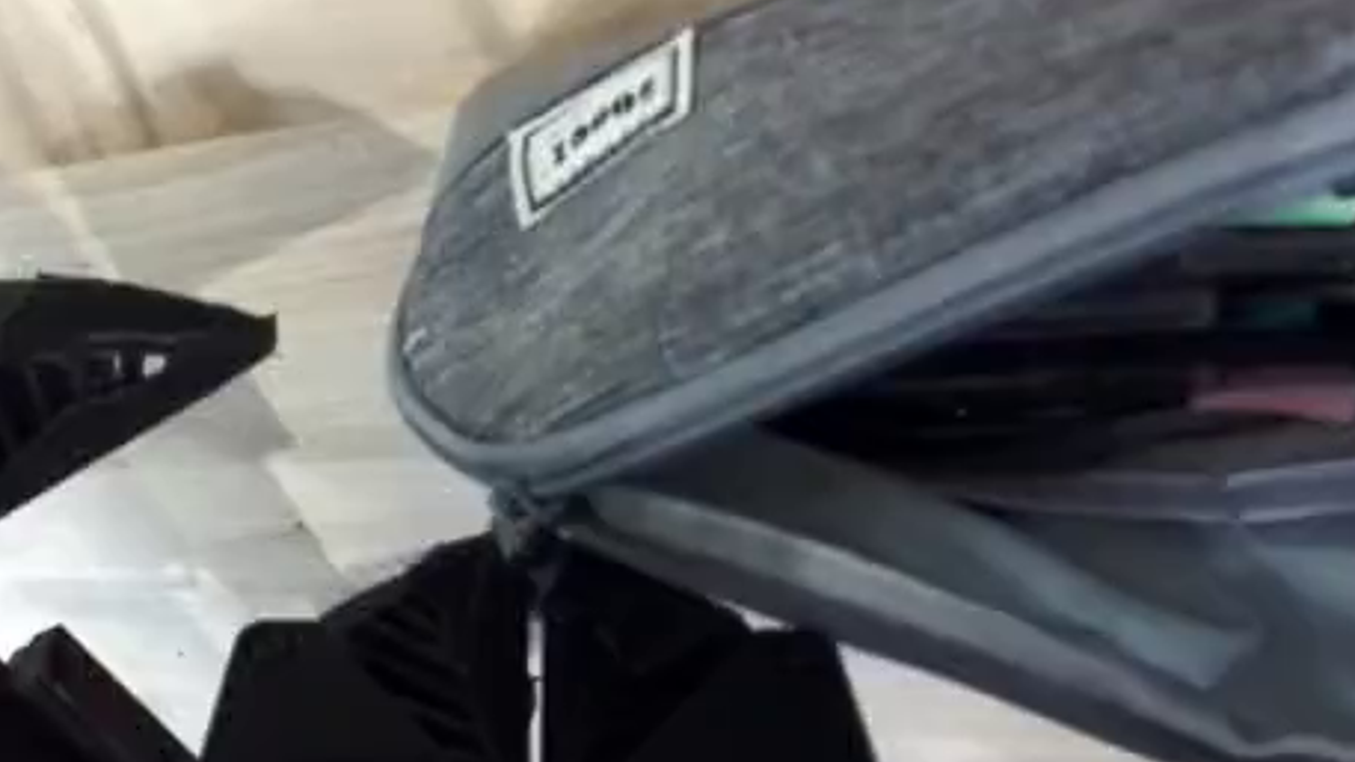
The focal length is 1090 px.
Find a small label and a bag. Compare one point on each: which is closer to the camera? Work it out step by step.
Small label: at (638, 102), depth ≈ 17.3 cm
Bag: at (888, 336), depth ≈ 12.8 cm
Comparison: 12.8 < 17.3
Closer to the camera: bag
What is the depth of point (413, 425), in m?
0.19
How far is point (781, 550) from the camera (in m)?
0.18
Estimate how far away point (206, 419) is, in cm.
30.4
